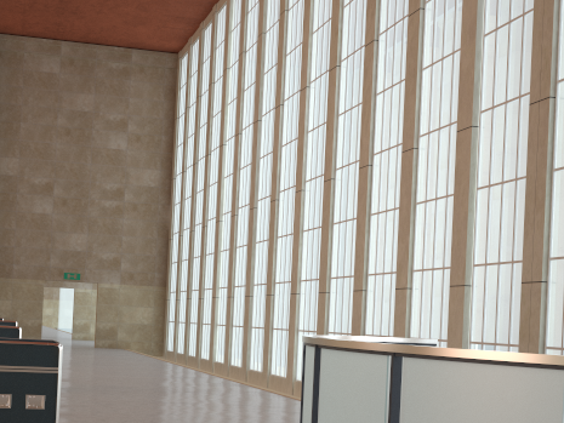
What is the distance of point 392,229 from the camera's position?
28363 mm

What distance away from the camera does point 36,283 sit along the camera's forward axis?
198 feet

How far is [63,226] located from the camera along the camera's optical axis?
60999 mm

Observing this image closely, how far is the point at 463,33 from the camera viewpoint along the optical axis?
971 inches

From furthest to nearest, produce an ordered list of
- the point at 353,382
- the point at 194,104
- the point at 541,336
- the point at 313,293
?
the point at 194,104 → the point at 313,293 → the point at 541,336 → the point at 353,382

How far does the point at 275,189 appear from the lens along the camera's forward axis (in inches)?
1563

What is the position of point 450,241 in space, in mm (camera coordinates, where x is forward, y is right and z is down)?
(24719, 3874, 706)

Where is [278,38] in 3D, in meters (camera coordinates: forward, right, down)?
(40.99, -0.14, -6.46)

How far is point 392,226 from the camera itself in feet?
93.1

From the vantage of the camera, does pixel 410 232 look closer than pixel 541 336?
No

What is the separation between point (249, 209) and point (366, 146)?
567 inches

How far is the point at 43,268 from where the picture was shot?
60491 mm

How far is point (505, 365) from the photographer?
9.40 metres

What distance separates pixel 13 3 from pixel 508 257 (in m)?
39.3

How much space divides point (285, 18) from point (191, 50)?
65.8 ft

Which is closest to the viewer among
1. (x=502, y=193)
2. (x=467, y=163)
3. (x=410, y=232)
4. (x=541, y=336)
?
(x=541, y=336)

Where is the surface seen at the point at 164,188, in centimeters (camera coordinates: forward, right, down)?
(6274, -684, -131)

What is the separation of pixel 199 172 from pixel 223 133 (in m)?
6.30

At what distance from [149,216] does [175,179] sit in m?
2.60

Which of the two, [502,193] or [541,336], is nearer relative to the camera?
[541,336]

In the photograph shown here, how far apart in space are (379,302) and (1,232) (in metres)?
36.2

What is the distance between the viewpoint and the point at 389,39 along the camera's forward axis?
97.5 feet

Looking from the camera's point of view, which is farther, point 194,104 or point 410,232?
point 194,104
